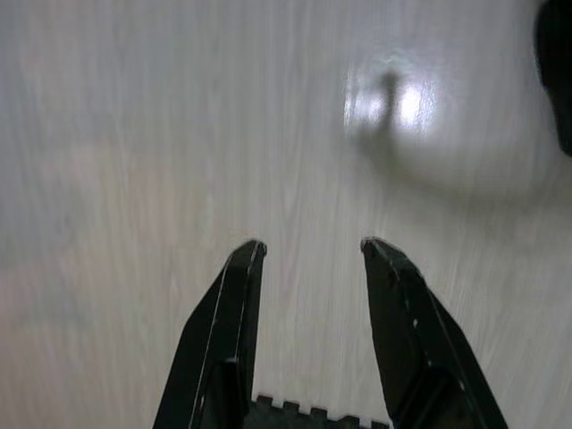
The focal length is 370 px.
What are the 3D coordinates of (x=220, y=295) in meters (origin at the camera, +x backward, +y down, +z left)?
(-0.078, 0.017, 0.015)

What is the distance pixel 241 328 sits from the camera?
71 millimetres

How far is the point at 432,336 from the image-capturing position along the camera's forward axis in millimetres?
69

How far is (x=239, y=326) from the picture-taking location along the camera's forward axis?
7.1cm

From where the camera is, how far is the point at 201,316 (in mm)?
73

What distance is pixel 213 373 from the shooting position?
6.4cm

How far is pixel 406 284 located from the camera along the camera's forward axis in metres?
0.081

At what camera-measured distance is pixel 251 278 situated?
8.4 centimetres

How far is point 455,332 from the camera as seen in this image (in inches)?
2.78

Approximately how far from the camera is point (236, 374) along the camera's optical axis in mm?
67
